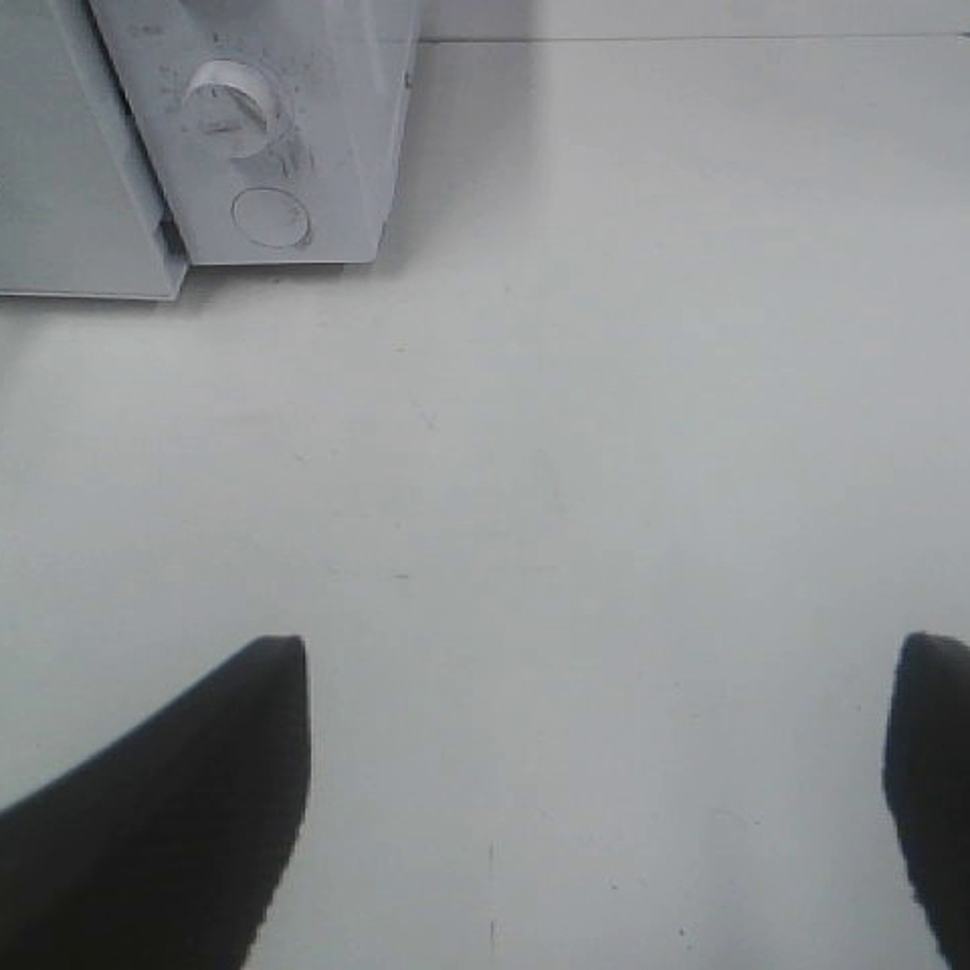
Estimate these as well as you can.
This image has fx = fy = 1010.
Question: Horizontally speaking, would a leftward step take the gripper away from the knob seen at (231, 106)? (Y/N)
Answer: N.

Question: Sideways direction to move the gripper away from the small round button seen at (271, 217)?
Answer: Right.

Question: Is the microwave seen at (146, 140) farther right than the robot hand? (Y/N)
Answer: N.

